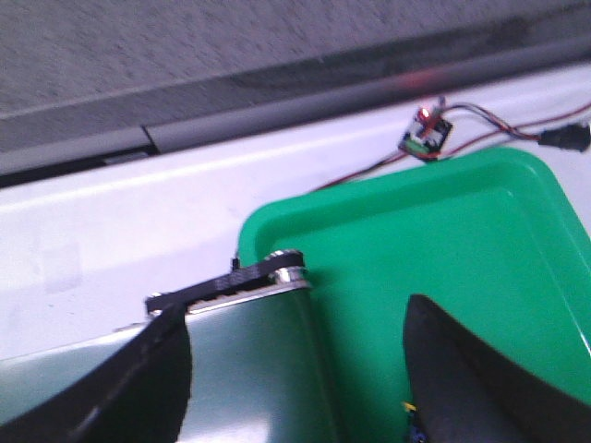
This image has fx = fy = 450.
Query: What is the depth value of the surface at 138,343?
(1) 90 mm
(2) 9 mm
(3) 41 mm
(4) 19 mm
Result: 1
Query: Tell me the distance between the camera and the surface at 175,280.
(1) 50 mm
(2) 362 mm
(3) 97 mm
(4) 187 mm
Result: 2
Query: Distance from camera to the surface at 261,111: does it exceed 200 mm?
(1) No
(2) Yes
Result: 2
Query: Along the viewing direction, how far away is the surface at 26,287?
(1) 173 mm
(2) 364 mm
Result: 2
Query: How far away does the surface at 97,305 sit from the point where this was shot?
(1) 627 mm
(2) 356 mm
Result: 2
